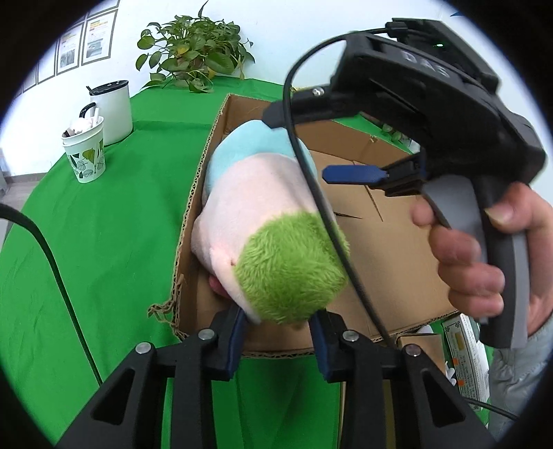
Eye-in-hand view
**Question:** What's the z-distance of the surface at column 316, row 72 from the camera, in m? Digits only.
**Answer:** 0.798

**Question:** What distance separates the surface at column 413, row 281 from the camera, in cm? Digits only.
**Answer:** 24.7

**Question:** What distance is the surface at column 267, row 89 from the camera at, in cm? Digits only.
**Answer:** 70.7

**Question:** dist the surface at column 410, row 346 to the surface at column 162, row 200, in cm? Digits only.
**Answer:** 27.9

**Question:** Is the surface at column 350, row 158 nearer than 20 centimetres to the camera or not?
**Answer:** No

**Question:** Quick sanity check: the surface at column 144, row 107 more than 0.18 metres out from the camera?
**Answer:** Yes

